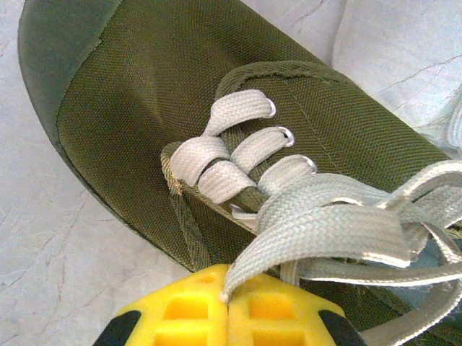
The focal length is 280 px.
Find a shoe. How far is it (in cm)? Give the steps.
Location: (198, 122)
Edges: (177, 261), (324, 64)
Span in the image = sqrt((324 - 177)^2 + (261 - 64)^2) = 246 px
Actual span: about 9.0 cm
Distance from the camera = focal length * actual span / span in the image = 280 * 9.0 / 246 = 10.2 cm
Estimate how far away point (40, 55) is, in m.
0.11
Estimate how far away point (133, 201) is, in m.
0.11
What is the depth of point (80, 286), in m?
0.14
